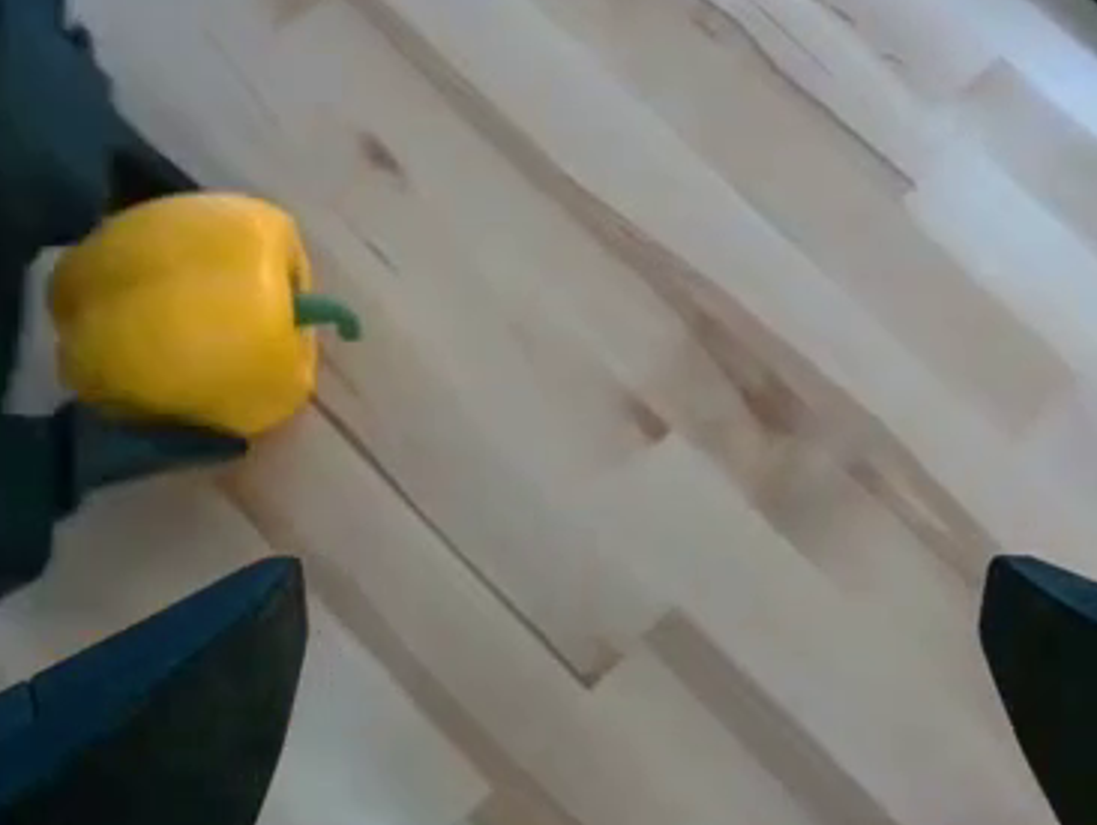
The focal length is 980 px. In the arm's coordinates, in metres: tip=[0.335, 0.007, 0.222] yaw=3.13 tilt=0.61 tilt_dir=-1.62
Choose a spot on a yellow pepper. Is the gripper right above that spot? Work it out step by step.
Yellow pepper: at (184, 310)
Where the gripper would land: (588, 672)
Offset right in the picture ≈ -0.119 m
Offset up in the picture ≈ 0.100 m
Picture right, in the arm's axes = (cos(yaw), sin(yaw)) = (cos(3.13), sin(3.13)) = (-1.000, 0.012)
Picture up, in the arm's axes = (-sin(yaw), cos(yaw)) = (-0.012, -1.000)
Move = offset right × picture right + offset up × picture up = -0.119 × (-1.000, 0.012) + 0.100 × (-0.012, -1.000) = (0.118, -0.101) m
Target = tip + move = (0.335, 0.007) + (0.118, -0.101) = (0.453, -0.094) m
Distance to move = √(0.118² + (-0.101)²) = 0.155 m
Lined up (within 0.02 m)? 0.155 ≥ 0.02, so no
